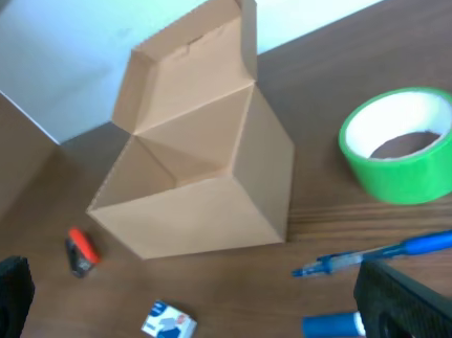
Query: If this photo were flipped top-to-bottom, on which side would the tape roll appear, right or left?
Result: Right.
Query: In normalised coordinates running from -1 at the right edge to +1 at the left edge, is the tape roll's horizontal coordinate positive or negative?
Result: Negative.
